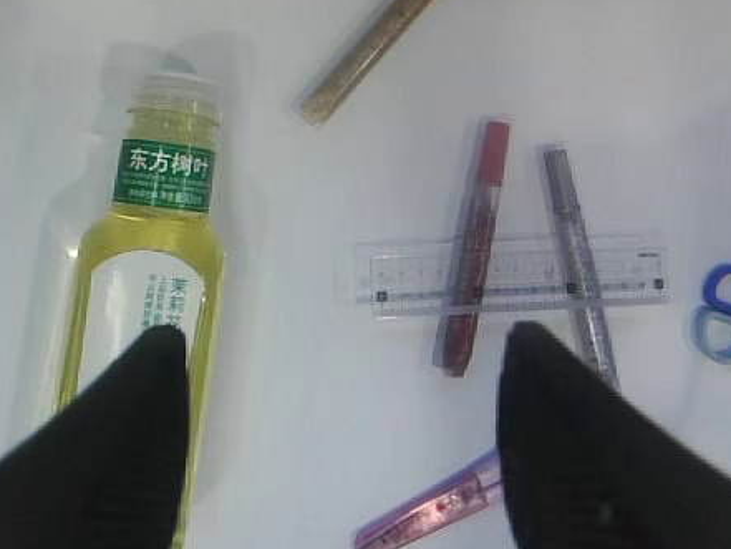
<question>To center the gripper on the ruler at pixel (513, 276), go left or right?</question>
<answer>Right.</answer>
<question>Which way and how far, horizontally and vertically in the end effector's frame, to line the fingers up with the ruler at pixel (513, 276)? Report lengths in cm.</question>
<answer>Right by 8.9 centimetres / down by 12.9 centimetres.</answer>
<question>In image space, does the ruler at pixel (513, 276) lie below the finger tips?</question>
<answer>No.</answer>
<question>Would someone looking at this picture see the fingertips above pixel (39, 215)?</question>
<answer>No.</answer>
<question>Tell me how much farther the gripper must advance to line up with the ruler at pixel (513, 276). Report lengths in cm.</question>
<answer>~26.7 centimetres.</answer>
